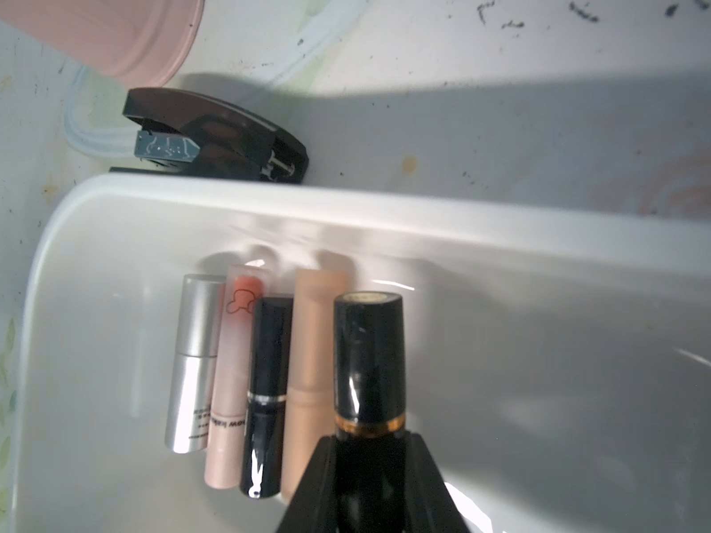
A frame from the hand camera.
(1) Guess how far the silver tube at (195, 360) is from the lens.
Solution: Approx. 137 mm.
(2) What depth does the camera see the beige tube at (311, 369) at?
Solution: Approx. 102 mm.
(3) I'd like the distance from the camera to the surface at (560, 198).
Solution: Approx. 96 mm.
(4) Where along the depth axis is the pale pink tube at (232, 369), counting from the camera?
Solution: Approx. 129 mm.
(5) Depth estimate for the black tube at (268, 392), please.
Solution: Approx. 113 mm.
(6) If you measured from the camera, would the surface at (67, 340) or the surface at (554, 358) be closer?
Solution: The surface at (554, 358).
